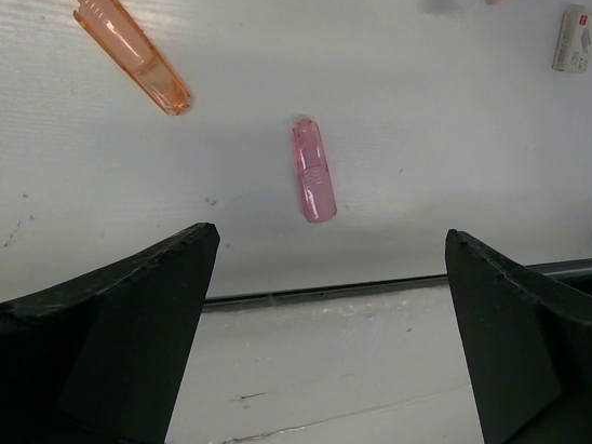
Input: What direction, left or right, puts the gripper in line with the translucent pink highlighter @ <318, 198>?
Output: left
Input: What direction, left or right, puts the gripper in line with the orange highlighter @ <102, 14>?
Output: left
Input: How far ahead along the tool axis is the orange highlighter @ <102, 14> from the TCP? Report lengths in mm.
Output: 161
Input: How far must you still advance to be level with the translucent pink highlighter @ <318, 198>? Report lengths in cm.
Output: 13.1
